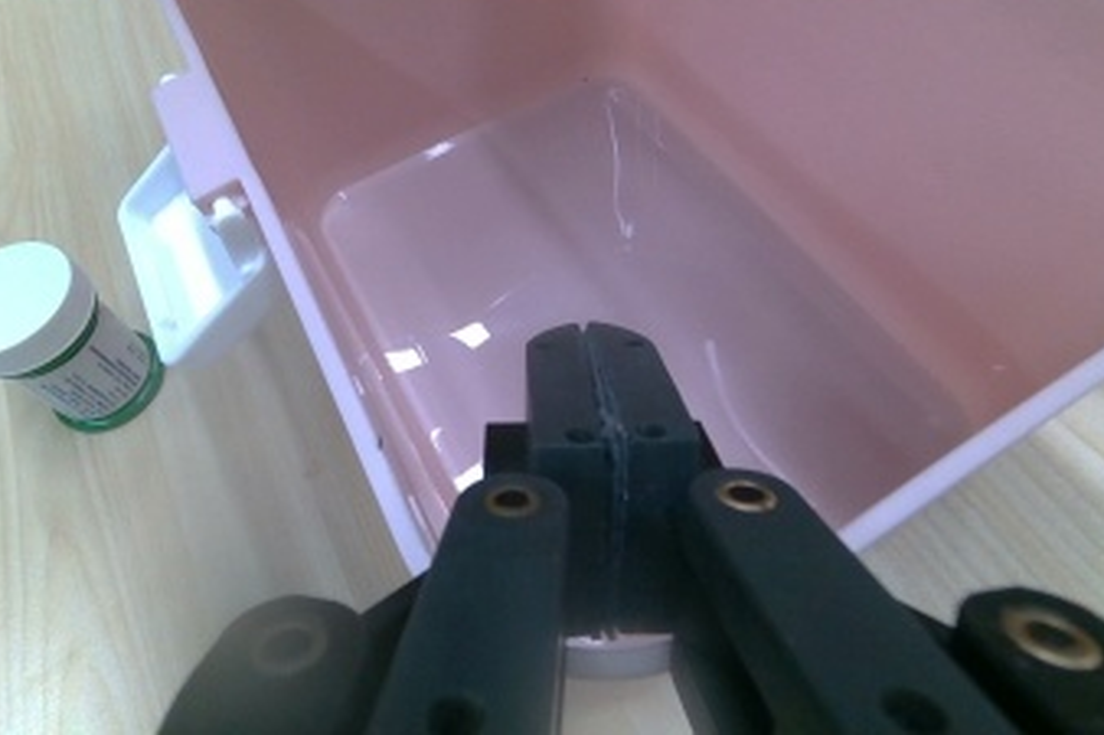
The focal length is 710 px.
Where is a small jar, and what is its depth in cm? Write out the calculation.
Pixel: (24, 321)
Endpoints: (24, 383), (86, 283)
Size in pixels = sqrt((86 - 24)^2 + (383 - 283)^2) = 118 px
Physical size: about 3.4 cm
Distance from the camera = focal length * physical size / size in pixels = 710 * 3.4 / 118 = 20.5 cm
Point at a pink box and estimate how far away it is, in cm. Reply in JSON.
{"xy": [837, 164], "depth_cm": 22.4}
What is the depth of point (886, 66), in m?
0.193
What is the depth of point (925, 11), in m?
0.176
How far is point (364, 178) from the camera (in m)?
0.283
